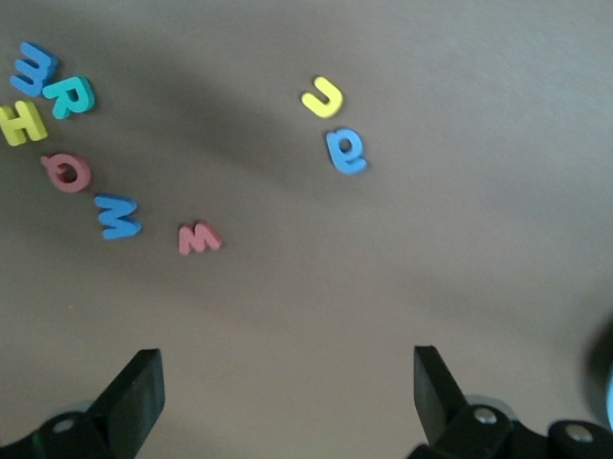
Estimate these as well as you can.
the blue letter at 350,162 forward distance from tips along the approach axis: 16.3 cm.
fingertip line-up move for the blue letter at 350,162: Right by 3.7 cm, up by 6.8 cm.
